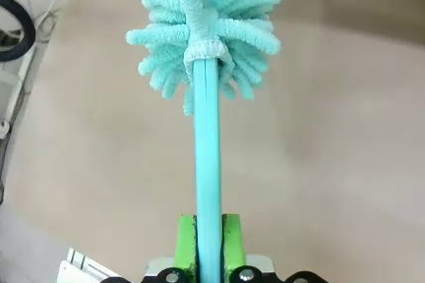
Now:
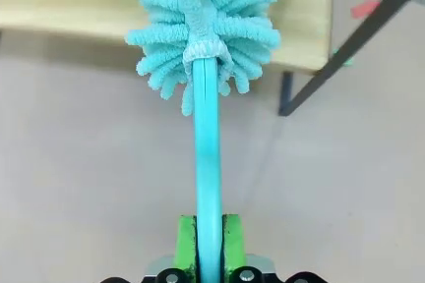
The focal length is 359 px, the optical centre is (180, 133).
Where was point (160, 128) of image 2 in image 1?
out of view
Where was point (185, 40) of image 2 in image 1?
moved
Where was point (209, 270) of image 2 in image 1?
moved
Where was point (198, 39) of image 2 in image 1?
moved
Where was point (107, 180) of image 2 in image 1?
[394, 132]
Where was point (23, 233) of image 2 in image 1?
[288, 189]
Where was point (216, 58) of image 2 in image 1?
moved
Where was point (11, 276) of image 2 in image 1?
[263, 239]
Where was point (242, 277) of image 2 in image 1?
on the gripper
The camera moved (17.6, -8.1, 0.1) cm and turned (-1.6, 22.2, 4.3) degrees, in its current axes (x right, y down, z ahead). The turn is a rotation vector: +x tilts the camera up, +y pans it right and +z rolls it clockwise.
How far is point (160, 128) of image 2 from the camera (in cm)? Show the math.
In image 1: out of view, so can't triangulate
Depth ≈ 41.9 cm
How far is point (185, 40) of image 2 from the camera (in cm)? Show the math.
In image 1: it moved, so can't triangulate
Depth ≈ 13.5 cm
